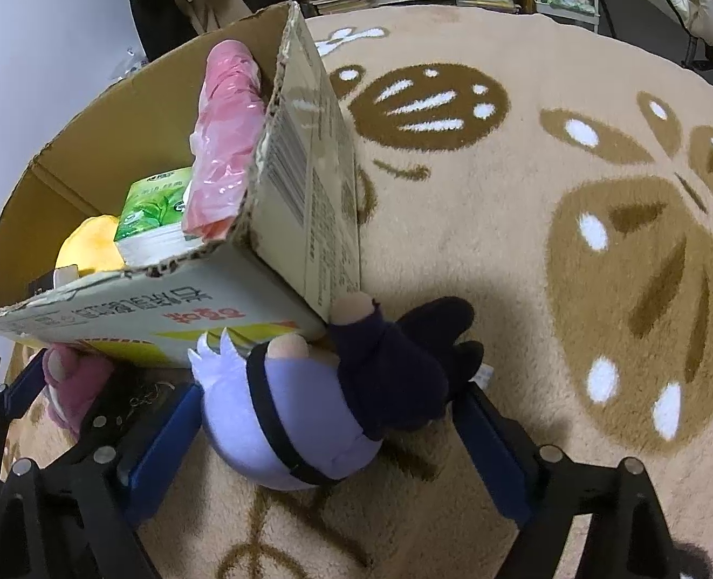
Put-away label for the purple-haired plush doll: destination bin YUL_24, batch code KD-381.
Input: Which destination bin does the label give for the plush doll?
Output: The label gives destination bin YUL_24.
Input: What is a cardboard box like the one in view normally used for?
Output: Storing or carrying things
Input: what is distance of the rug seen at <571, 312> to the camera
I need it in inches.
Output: Its depth is about 5.3 in.
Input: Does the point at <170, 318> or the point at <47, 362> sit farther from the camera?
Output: I'd go with the point at <47, 362>.
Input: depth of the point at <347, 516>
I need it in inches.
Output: Approximately 4.8 in.
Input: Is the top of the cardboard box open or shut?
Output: The top of the cardboard box is open.
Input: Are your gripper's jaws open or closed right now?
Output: My gripper's jaws are open.
